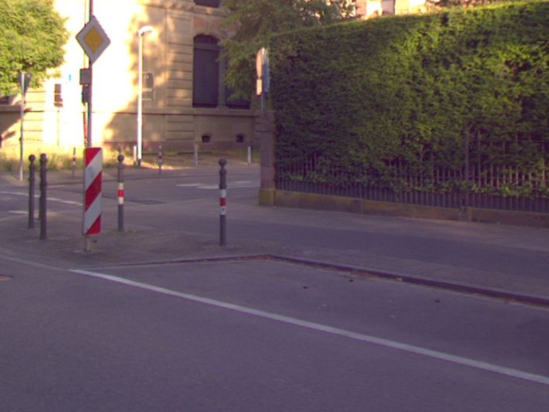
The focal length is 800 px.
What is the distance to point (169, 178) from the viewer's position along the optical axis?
21.6 meters

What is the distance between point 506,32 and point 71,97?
2509 cm

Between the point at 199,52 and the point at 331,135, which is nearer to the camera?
the point at 331,135

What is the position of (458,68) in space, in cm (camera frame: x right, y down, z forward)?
(286, -205, 1204)

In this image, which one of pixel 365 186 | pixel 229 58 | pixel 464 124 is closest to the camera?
pixel 464 124

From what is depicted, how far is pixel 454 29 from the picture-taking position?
12.1 meters

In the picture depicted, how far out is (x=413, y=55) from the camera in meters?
12.6

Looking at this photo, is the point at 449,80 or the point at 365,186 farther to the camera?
the point at 365,186

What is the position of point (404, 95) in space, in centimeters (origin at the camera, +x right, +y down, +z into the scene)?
(212, -172, 1269)

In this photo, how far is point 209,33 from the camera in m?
39.0

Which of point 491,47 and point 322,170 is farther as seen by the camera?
point 322,170

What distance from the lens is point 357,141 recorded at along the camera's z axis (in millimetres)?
13457

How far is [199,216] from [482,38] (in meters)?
4.96

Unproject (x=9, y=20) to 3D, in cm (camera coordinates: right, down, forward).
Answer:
(-805, -548, 2423)

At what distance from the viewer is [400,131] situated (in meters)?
12.8

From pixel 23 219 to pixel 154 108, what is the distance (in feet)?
85.2

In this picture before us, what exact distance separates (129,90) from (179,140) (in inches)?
131

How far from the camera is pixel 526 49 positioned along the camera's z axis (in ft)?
37.5

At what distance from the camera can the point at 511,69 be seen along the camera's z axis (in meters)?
11.6

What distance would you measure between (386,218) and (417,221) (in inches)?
18.7

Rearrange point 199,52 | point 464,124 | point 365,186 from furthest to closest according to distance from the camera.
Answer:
1. point 199,52
2. point 365,186
3. point 464,124

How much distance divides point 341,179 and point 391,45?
251 centimetres

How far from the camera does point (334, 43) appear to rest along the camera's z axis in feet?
44.9
